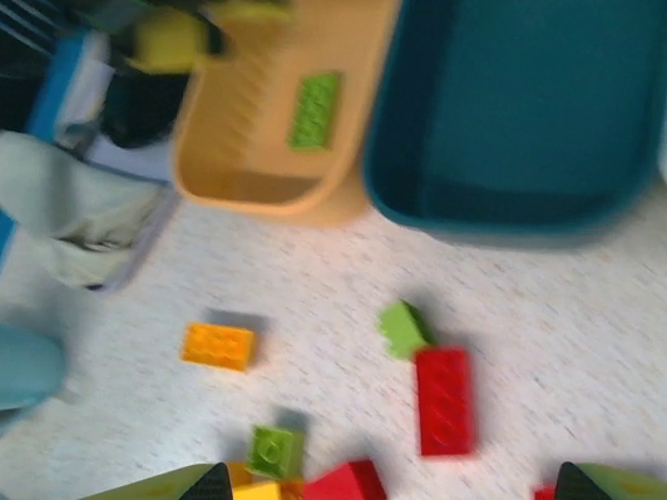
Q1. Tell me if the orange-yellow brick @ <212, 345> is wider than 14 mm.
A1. yes

